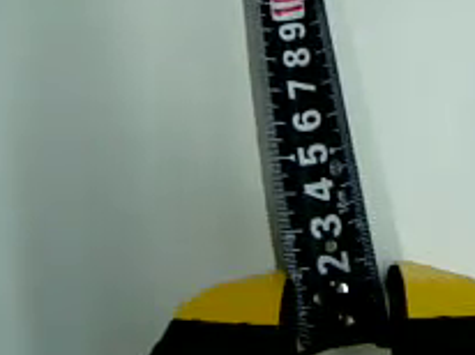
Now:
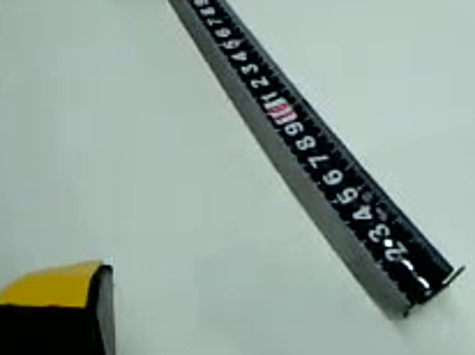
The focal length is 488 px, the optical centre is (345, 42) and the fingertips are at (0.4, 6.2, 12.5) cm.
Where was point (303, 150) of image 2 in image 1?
[287, 68]
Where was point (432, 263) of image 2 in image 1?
[363, 278]
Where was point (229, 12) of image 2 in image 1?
out of view
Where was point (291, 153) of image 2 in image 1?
[268, 68]
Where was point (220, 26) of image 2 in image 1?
out of view
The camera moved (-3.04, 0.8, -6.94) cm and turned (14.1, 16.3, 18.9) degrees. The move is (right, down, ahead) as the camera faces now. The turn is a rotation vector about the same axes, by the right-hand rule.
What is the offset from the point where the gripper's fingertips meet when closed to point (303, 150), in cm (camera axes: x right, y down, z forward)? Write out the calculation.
Same point in image 1: (287, 68)
Lens distortion: small
Without the rotation = (287, 68) rotated by (-14.1, -16.3, -18.9) degrees = (167, 243)
Shift in x = 167 - 303 = -136 px
Pixels from centre = 167 - 345 = -178 px
Depth = (focal length · move right - pixels from centre · move ahead) / shift = (488 · (-3.04) - (-178) · (-6.94)) / (-136) = (-1483.52 - 1235.32) / (-136) = -2718.84 / (-136) = 20.0 cm
Right of the camera ≈ -1.8 cm
Down from the camera ≈ 4.6 cm
Offset = (right, down, depth) - fingertips = (-1.8, 4.6, 20.0) - (0.4, 6.2, 12.5) = (-2.2, -1.6, 7.5) cm
Between the fingers? no
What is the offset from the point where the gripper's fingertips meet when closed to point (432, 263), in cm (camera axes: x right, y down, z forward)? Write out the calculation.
Same point in image 1: (363, 278)
Lens distortion: large, but it mostly cancels out here
Without the rotation = (363, 278) rotated by (-14.1, -16.3, -18.9) degrees = (328, 452)
Shift in y = 452 - 263 = 189 px
Pixels from centre = 452 - 42 = 410 px
Depth = (focal length · move down - pixels from centre · move ahead) / shift = (488 · 0.8 - 410 · (-6.94)) / 189 = (390.4 - (-2845.4)) / 189 = 3235.8 / 189 = 17.1 cm
Right of the camera ≈ 3.3 cm
Down from the camera ≈ 8.5 cm
Offset = (right, down, depth) - fingertips = (3.3, 8.5, 17.1) - (0.4, 6.2, 12.5) = (2.9, 2.3, 4.6) cm
Between the fingers? no
